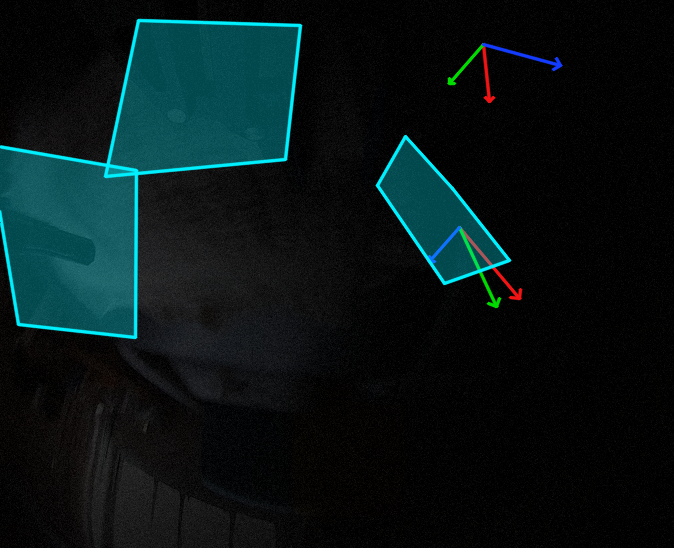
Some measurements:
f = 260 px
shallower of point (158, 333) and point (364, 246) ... Point (364, 246)
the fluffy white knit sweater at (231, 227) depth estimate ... 14.9 centimetres
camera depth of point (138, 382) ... 81.7 centimetres
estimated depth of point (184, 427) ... 94.0 centimetres
